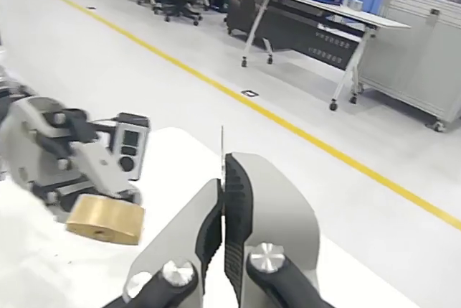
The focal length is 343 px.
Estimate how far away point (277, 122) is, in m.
2.552
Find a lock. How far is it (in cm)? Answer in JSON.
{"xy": [105, 221], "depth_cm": 20.6}
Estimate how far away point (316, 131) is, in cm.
252.7
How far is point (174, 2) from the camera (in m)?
4.366
